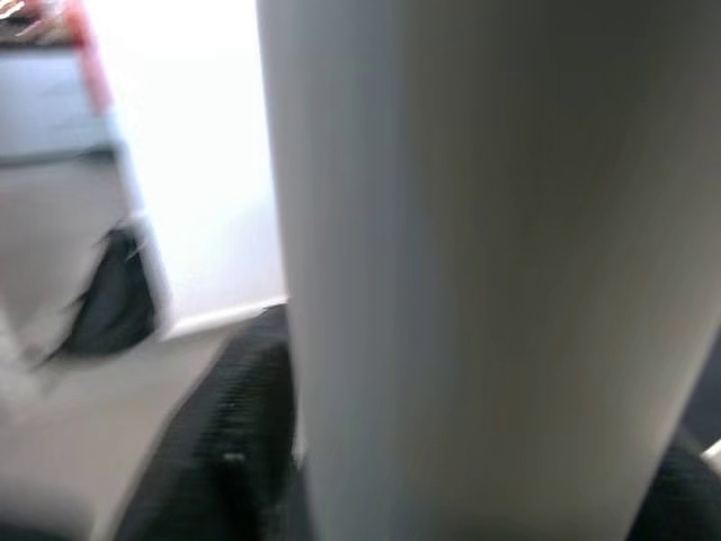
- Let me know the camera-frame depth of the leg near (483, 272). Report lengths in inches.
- Approximately 1.9 inches
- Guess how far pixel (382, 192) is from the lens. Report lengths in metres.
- Approximately 0.050 metres
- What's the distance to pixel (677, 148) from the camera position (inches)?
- Approximately 1.8 inches
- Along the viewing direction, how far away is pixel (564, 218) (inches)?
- Approximately 1.8 inches
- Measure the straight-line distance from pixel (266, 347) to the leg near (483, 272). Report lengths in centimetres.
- Approximately 4.1 centimetres
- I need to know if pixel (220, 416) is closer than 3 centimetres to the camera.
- No
